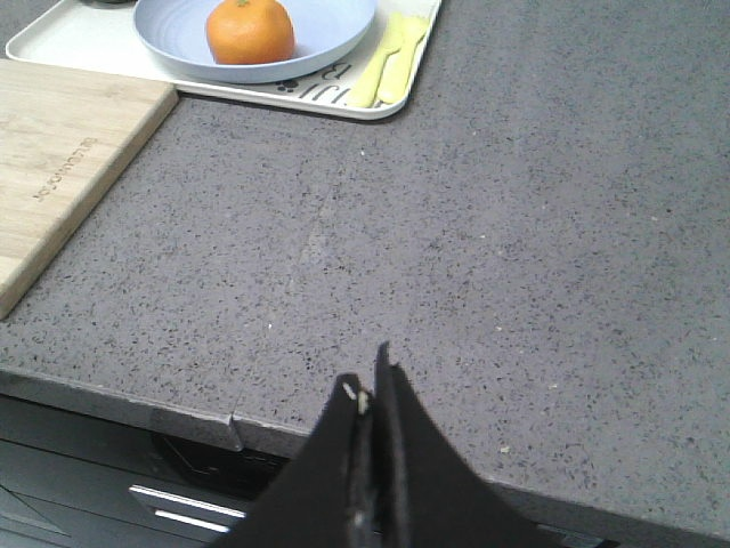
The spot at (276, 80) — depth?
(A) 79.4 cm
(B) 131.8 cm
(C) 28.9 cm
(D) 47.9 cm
D
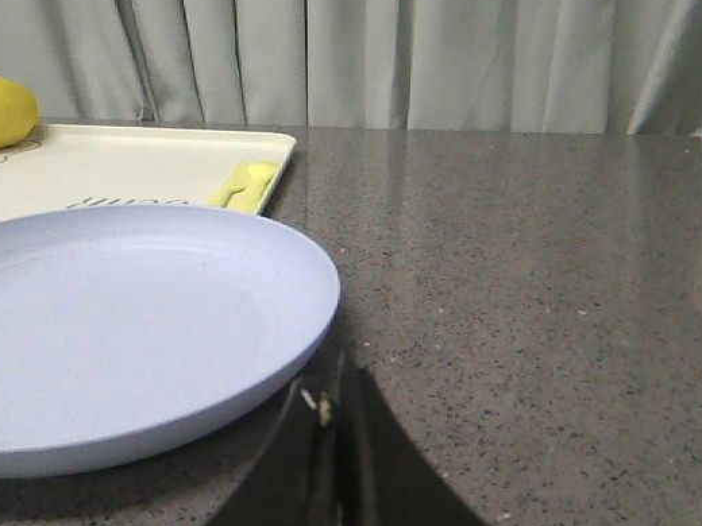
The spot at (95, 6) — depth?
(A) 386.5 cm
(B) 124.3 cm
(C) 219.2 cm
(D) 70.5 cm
D
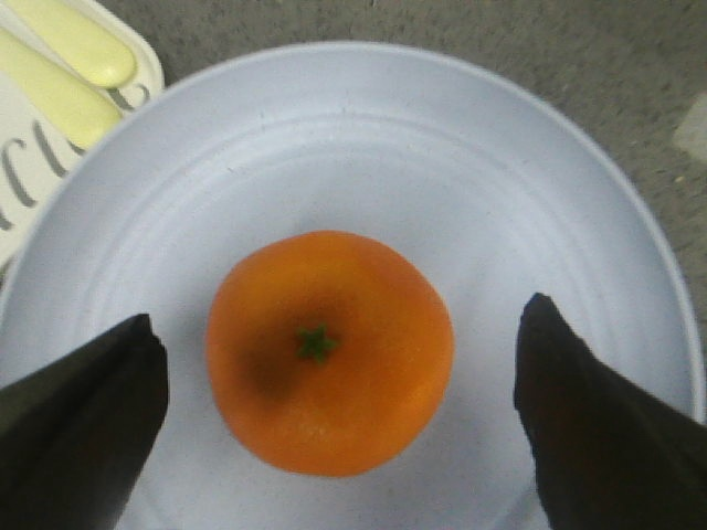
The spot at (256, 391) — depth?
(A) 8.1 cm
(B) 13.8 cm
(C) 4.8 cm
B
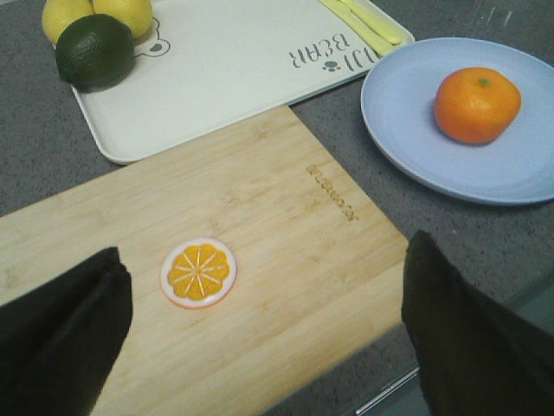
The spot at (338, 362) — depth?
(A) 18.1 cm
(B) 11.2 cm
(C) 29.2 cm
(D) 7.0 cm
C
